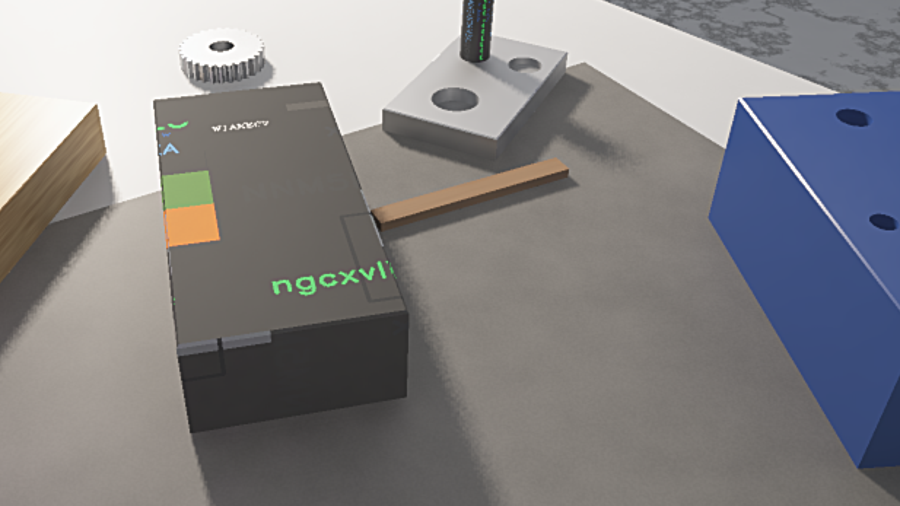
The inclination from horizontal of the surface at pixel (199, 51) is 0 deg.
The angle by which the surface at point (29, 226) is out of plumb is 0 deg.
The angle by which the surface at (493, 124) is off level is 0 deg.
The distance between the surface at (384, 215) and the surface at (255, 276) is 9 centimeters.
